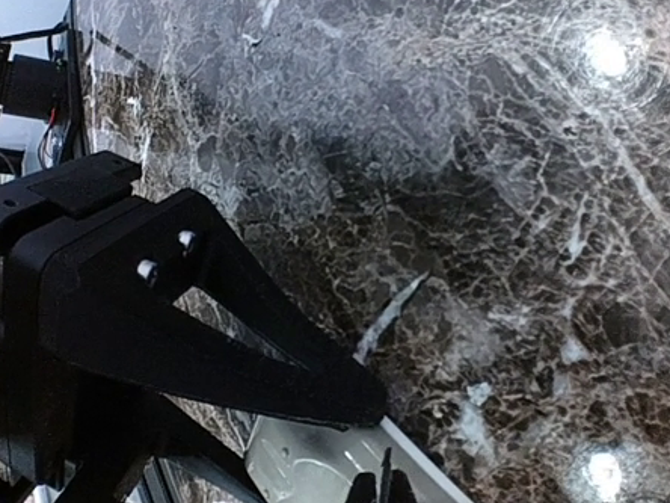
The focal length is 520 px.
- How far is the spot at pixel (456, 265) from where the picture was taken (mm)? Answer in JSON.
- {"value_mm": 116}
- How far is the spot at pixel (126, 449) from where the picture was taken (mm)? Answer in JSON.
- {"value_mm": 146}
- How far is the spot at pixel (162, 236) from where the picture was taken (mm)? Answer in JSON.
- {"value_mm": 118}
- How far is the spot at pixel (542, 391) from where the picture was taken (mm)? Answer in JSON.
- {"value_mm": 98}
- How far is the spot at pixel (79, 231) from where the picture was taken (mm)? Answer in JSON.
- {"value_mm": 100}
